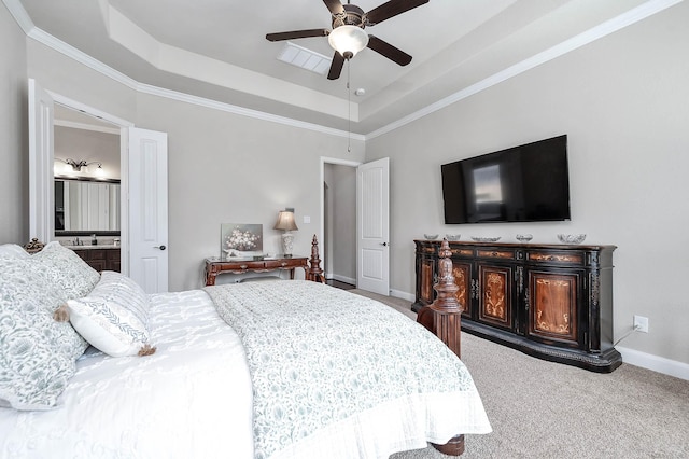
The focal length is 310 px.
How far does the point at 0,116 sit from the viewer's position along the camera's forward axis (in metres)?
2.23

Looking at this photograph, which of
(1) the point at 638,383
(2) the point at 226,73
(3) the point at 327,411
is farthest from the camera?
(2) the point at 226,73

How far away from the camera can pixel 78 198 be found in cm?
502

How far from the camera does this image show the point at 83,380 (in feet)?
3.16

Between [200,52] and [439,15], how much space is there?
2675mm

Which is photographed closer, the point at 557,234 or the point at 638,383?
the point at 638,383

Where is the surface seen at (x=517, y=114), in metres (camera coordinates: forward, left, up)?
(3.36, -1.90, 1.26)

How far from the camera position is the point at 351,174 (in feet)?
20.6

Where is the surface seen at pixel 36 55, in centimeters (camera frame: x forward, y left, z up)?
(275, 278, 157)

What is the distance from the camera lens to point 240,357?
3.75 feet

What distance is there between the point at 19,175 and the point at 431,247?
411cm

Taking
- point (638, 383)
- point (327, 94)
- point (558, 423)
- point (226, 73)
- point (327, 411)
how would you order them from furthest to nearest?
point (327, 94) → point (226, 73) → point (638, 383) → point (558, 423) → point (327, 411)

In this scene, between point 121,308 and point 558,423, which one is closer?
point 121,308

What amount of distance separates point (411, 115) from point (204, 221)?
11.1 feet

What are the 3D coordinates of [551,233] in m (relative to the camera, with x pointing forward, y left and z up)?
(3.07, -2.08, -0.04)

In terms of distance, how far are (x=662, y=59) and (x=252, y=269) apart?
14.6ft

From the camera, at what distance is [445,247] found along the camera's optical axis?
1.83 metres

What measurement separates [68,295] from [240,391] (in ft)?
2.98

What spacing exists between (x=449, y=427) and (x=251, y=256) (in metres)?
3.39

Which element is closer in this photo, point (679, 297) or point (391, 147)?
point (679, 297)

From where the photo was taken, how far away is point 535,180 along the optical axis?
10.2ft

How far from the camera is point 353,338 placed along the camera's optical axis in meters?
1.34

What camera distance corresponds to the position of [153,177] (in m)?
3.67
